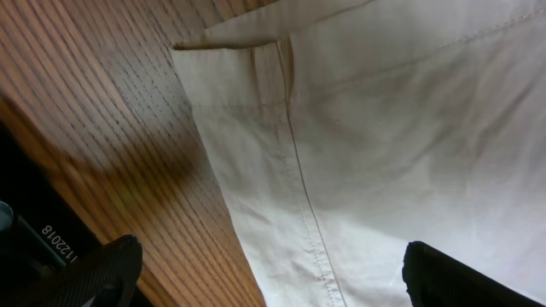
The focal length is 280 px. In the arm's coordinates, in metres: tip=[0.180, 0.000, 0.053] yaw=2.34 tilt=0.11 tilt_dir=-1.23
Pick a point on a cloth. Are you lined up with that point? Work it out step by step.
Cloth: at (368, 101)
Spot straight below the gripper: (283, 168)
Error right in the picture ≈ 0.040 m
Error up in the picture ≈ 0.040 m
Picture right, in the arm's axes = (cos(yaw), sin(yaw)) = (cos(2.34), sin(2.34)) = (-0.696, 0.718)
Picture up, in the arm's axes = (-sin(yaw), cos(yaw)) = (-0.718, -0.696)
Move = error right * picture right + error up * picture up = 0.040 * (-0.696, 0.718) + 0.040 * (-0.718, -0.696) = (-0.057, 0.001) m
Target = tip + move = (0.180, 0.000) + (-0.057, 0.001) = (0.123, 0.001) m
Length of the move = sqrt((-0.057)^2 + 0.001^2) = 0.057 m
Lined up (within 0.02 m)? 0.057 >= 0.02, so no
